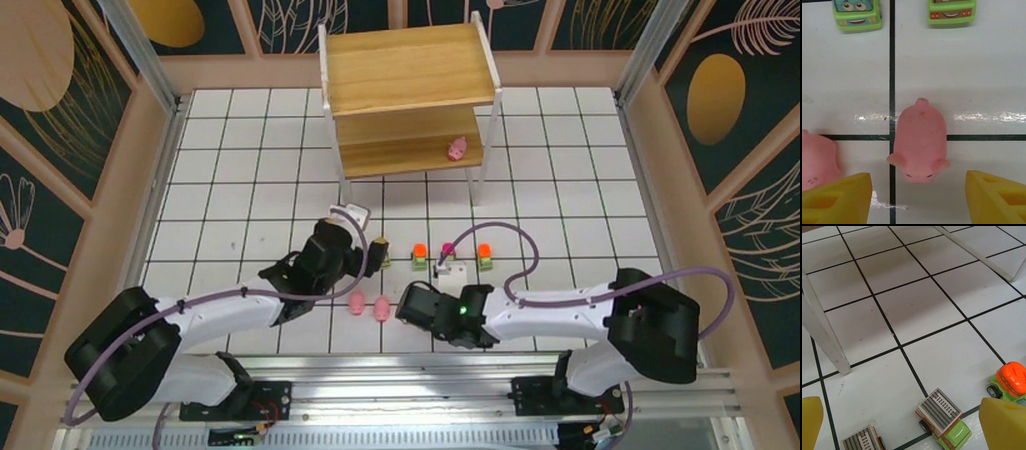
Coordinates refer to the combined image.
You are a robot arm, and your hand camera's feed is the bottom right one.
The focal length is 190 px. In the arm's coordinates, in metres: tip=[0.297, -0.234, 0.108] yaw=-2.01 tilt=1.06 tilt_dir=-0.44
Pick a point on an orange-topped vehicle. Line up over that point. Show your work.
Orange-topped vehicle: at (1014, 382)
Going straight down, the gripper lands at: (901, 434)
Gap right in the image ≈ 0.102 m
Gap up in the image ≈ 0.037 m
Image right, in the arm's axes = (cos(yaw), sin(yaw)) = (cos(-2.01), sin(-2.01)) = (-0.425, -0.905)
Image up, in the arm's axes = (-sin(yaw), cos(yaw)) = (0.905, -0.425)
Move = gap right * image right + gap up * image up = 0.102 * (-0.425, -0.905) + 0.037 * (0.905, -0.425) = (-0.010, -0.108) m
Goal = tip + move = (0.297, -0.234) + (-0.010, -0.108) = (0.287, -0.342) m
Length of the move = sqrt((-0.010)^2 + (-0.108)^2) = 0.108 m
Lined up already (within 0.02 m)? 0.108 >= 0.02, so no
